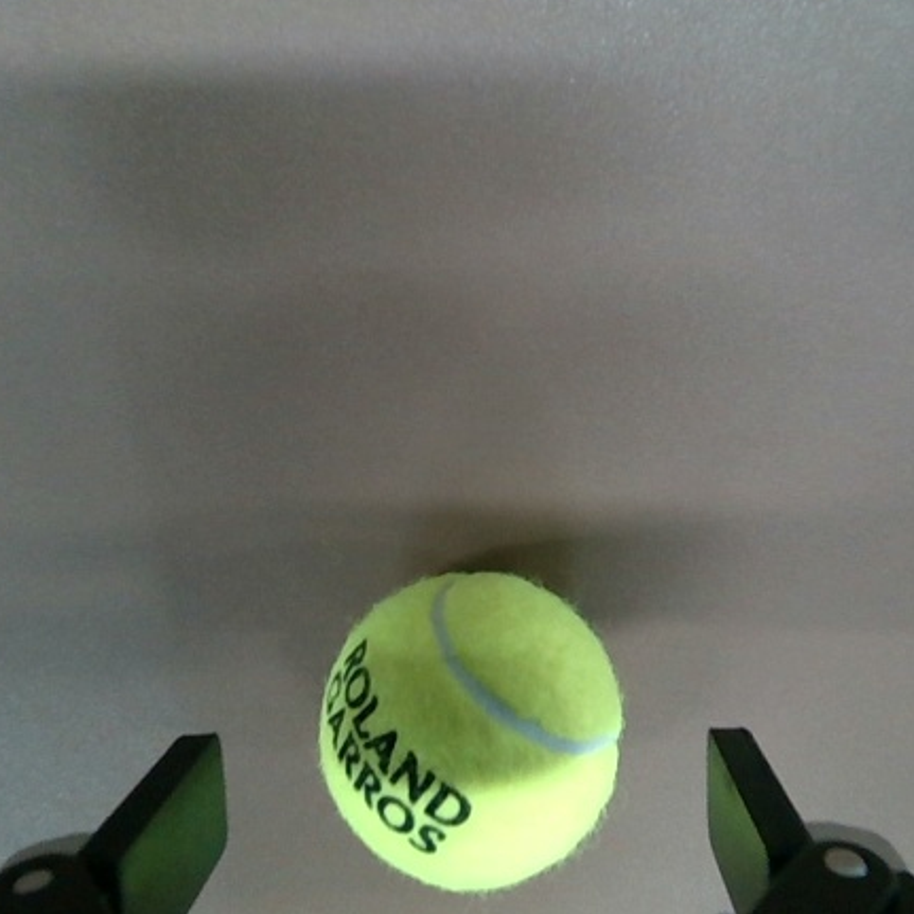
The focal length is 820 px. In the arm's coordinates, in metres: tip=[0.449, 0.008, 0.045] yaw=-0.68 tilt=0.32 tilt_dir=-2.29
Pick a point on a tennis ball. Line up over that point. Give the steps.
Tennis ball: at (469, 702)
Spot straight below the gripper: (466, 745)
Offset right in the picture ≈ 0.001 m
Offset up in the picture ≈ 0.010 m
Picture right, in the arm's axes = (cos(yaw), sin(yaw)) = (cos(-0.68), sin(-0.68)) = (0.778, -0.629)
Picture up, in the arm's axes = (-sin(yaw), cos(yaw)) = (0.629, 0.778)
Move = offset right × picture right + offset up × picture up = 0.001 × (0.778, -0.629) + 0.010 × (0.629, 0.778) = (0.007, 0.007) m
Target = tip + move = (0.449, 0.008) + (0.007, 0.007) = (0.456, 0.015) m
Length of the move = √(0.007² + 0.007²) = 0.010 m
Lined up already (within 0.02 m)? 0.010 < 0.02, so yes
